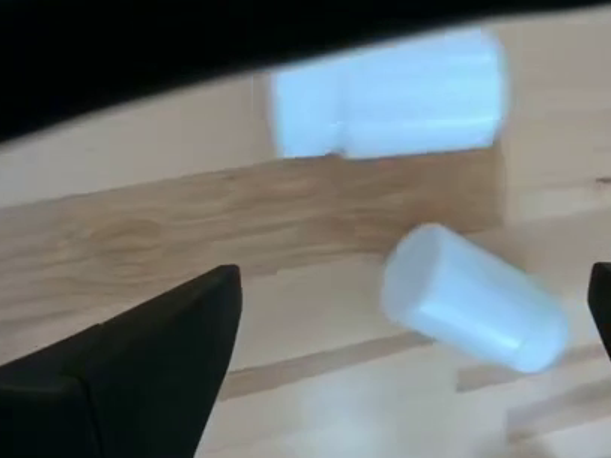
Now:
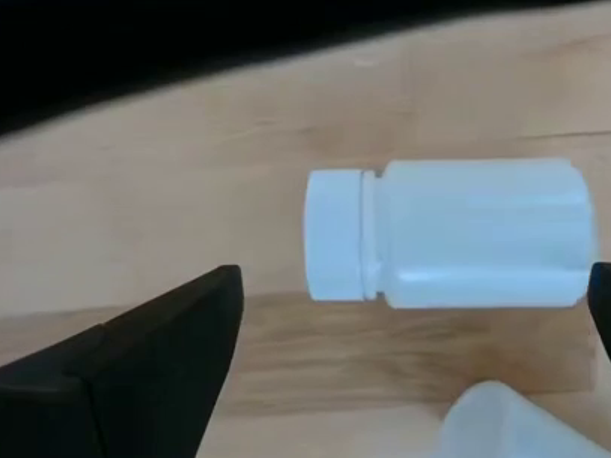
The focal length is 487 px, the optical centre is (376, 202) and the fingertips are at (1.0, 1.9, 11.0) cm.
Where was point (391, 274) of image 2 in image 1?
[347, 128]
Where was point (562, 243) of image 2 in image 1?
[476, 96]
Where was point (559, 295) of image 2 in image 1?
[474, 136]
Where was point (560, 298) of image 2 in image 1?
[475, 139]
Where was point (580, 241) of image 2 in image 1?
[488, 91]
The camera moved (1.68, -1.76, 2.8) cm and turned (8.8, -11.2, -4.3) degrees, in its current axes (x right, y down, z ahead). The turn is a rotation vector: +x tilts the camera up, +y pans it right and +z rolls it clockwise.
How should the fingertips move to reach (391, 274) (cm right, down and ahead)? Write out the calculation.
In image 1: (347, 128)
Lens distortion: small
Corrected for the turn = (347, 128) rotated by (-8.8, 11.2, 4.3) degrees = (445, 205)
Disparity in y = 205 − 274 = -69 px
Pixels from centre = 205 − 202 = 3 px
Depth = (focal length × move down − pixels from centre × move ahead) ÷ disparity = (487 × (-1.76) − 3 × 2.8) ÷ (-69) = (-857.12 − 8.4) ÷ (-69) = -865.52 ÷ (-69) = 12.5 cm
Right of the camera = (x − centre x) × depth ÷ focal length = (391 − 376) × 12.5 ÷ 487 = 0.4 cm
Down from the camera = (y − centre y) × depth ÷ focal length = (274 − 202) × 12.5 ÷ 487 = 1.8 cm
From the fingertips = (right, down, depth) − fingertips = (0.4, 1.8, 12.5) − (1.0, 1.9, 11.0) = (-0.6, -0.1, 1.5) cm
Between the fingers? maybe
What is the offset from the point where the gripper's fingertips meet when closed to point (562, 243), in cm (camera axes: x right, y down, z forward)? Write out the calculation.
In image 1: (476, 96)
Lens distortion: small
Corrected for the turn = (476, 96) rotated by (-8.8, 11.2, 4.3) degrees = (583, 180)
Disparity in y = 180 − 243 = -63 px
Pixels from centre = 180 − 202 = -22 px
Depth = (focal length × move down − pixels from centre × move ahead) ÷ disparity = (487 × (-1.76) − (-22) × 2.8) ÷ (-63) = (-857.12 − (-61.6)) ÷ (-63) = -795.52 ÷ (-63) = 12.6 cm
Right of the camera = (x − centre x) × depth ÷ focal length = (562 − 376) × 12.6 ÷ 487 = 4.8 cm
Down from the camera = (y − centre y) × depth ÷ focal length = (243 − 202) × 12.6 ÷ 487 = 1.1 cm
From the fingertips = (right, down, depth) − fingertips = (4.8, 1.1, 12.6) − (1.0, 1.9, 11.0) = (3.8, -0.8, 1.6) cm
Between the fingers? no
